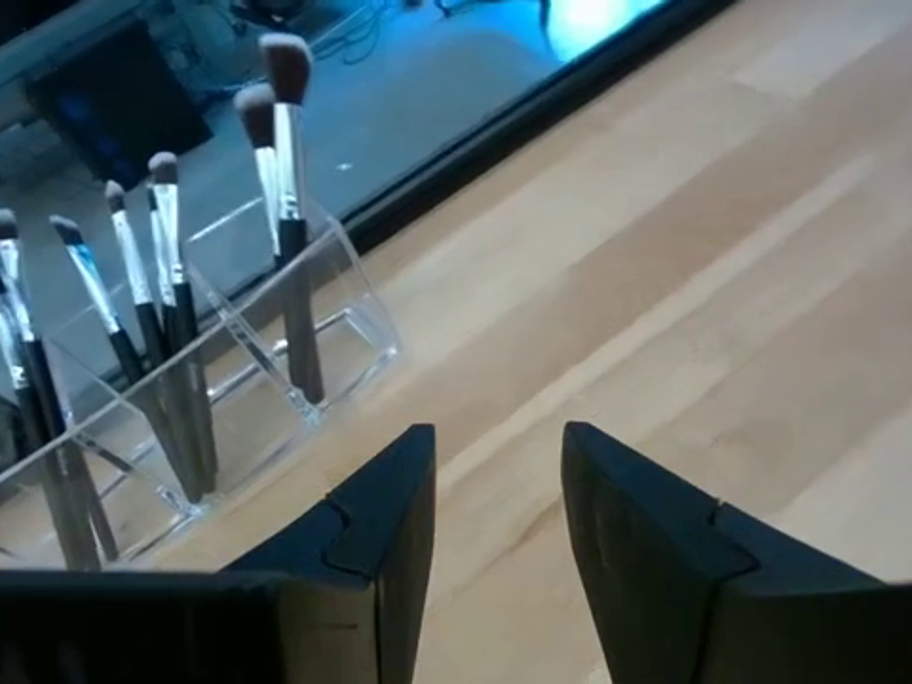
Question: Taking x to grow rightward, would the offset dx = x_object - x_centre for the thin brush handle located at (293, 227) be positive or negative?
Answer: negative

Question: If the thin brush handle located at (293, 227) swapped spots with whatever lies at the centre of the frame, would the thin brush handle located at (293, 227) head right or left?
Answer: right

